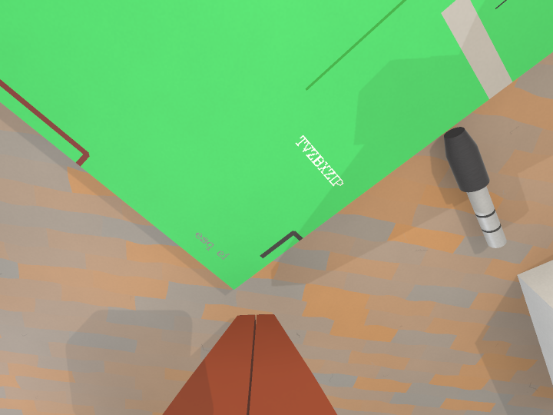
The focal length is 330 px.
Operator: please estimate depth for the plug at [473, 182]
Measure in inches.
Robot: 4.3in from the camera.
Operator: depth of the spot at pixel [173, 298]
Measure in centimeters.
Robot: Depth: 14.2cm.
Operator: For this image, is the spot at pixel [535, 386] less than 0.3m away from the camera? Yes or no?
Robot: Yes
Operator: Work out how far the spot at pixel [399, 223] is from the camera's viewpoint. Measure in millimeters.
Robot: 128mm from the camera.
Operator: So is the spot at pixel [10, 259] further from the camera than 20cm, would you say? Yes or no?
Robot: No
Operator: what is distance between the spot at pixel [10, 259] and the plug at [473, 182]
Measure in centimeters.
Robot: About 17.4cm, straight-line.
